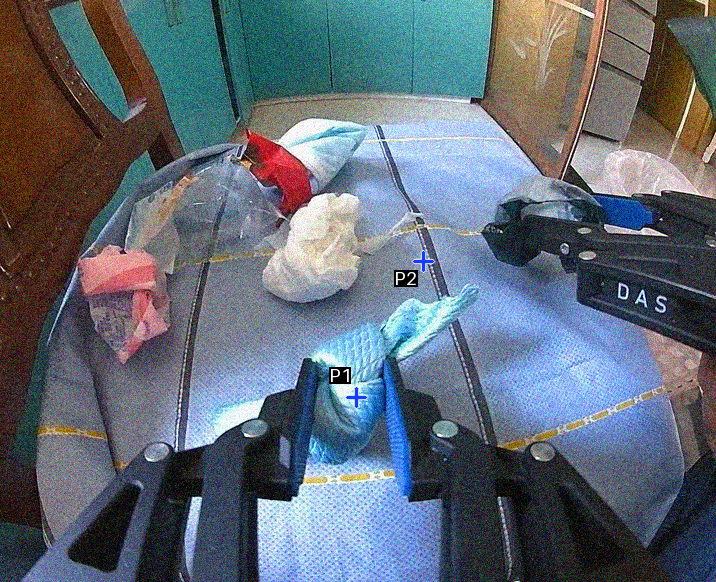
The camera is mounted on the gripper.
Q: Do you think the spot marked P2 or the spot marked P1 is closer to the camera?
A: The spot marked P1
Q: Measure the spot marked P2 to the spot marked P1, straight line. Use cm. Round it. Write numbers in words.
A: Thirteen centimetres
